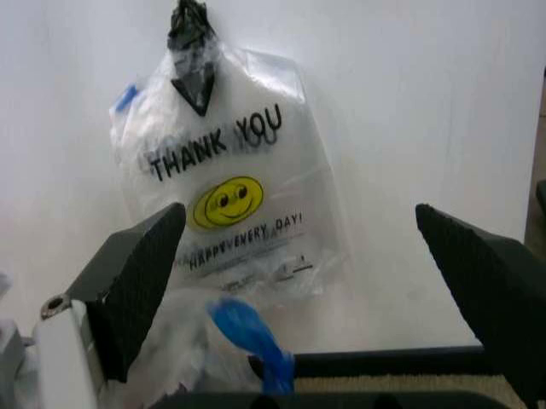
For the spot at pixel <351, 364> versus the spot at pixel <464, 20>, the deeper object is the spot at pixel <351, 364>.
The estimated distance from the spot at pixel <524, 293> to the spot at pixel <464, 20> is 17 inches.
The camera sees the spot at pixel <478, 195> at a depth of 18 inches.
